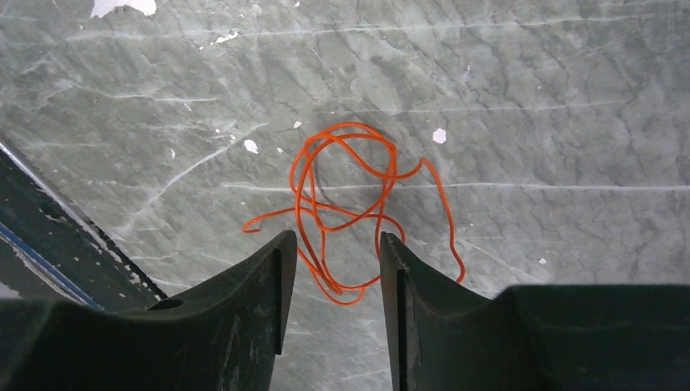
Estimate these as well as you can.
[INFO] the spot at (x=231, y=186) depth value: 0.199 metres.
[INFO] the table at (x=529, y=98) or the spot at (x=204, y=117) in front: The table at (x=529, y=98).
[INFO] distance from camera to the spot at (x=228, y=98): 0.170 metres.
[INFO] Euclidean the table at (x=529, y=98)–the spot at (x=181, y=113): 0.166 metres.
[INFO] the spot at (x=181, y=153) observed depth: 0.192 metres.
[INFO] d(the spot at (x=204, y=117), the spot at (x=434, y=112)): 0.113 metres.
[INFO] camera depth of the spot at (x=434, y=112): 0.160 metres.
